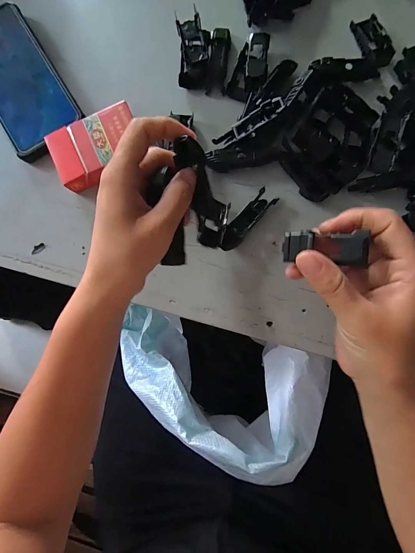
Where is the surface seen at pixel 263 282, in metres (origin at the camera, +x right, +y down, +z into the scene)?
(0.054, 0.005, 0.284)

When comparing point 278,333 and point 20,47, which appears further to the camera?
point 20,47

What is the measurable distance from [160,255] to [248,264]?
0.107 m

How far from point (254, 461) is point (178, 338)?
25.8 cm

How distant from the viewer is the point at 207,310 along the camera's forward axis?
28.3 cm

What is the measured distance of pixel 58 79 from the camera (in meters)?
0.306

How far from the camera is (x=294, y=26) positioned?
31.2cm

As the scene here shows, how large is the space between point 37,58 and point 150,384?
1.258 ft

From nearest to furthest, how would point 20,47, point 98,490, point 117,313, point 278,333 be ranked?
point 117,313 < point 278,333 < point 20,47 < point 98,490

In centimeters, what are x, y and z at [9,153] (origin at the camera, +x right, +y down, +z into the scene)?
(-20.6, -12.8, 30.5)

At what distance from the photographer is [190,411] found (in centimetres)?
33.6

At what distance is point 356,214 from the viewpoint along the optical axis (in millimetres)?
182

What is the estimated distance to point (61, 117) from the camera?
0.304m

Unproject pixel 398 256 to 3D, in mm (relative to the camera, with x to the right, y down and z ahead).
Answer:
(115, -12, 177)

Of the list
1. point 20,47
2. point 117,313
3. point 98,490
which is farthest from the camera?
point 98,490

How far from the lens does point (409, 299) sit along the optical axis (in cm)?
17.2

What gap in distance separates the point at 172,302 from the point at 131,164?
136 millimetres

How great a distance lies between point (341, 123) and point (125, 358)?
1.227ft

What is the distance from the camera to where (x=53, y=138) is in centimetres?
28.4

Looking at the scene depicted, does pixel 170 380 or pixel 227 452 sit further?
pixel 170 380

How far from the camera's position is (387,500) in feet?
0.771

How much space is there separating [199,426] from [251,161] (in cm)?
28.9

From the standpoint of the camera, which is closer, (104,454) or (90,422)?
(90,422)
